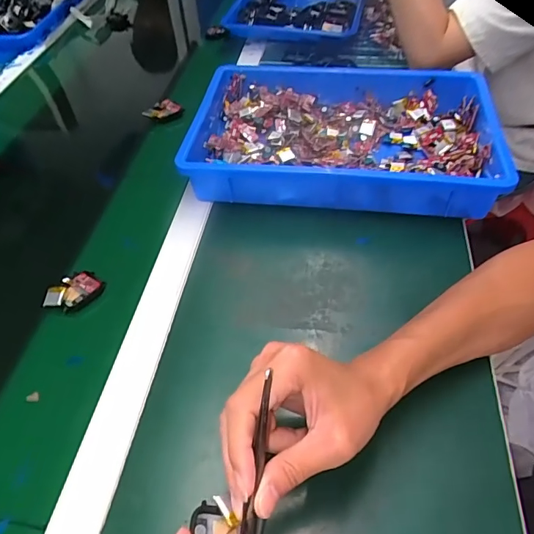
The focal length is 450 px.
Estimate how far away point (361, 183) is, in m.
0.554
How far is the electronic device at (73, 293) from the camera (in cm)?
47.3
